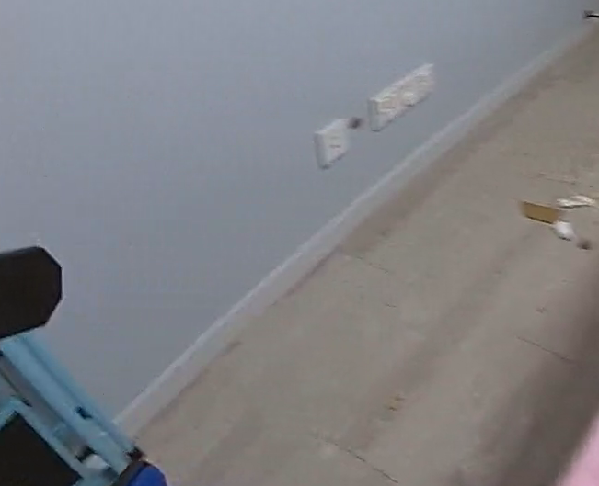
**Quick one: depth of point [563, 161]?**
Close to 157 centimetres.

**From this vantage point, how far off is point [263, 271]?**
Estimated at 126 centimetres.

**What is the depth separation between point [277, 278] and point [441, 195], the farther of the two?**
It's 22 centimetres deeper.

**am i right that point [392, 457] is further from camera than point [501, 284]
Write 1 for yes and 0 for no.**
0

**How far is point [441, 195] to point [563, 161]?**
They're about 43 centimetres apart.

